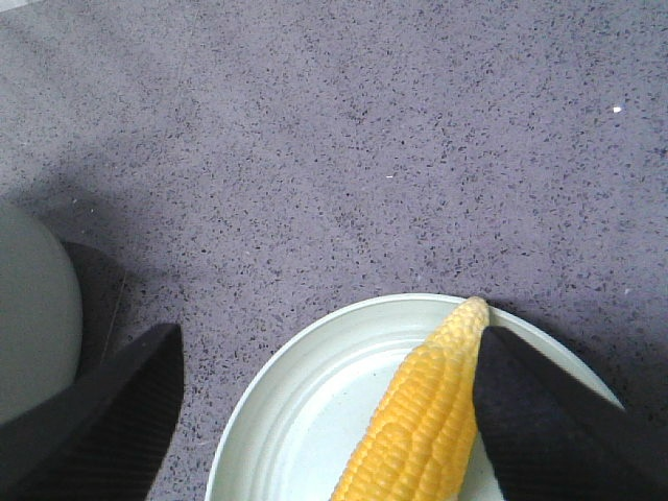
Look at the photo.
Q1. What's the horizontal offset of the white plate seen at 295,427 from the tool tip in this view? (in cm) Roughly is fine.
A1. 2 cm left

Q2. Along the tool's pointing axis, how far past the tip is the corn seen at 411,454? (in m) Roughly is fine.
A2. ~0.06 m

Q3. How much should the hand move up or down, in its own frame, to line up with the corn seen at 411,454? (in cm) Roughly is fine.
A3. 8 cm down

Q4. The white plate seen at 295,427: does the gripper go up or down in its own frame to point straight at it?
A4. down

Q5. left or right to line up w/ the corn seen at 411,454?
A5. right

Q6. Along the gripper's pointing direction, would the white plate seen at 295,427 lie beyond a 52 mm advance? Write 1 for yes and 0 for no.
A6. 1

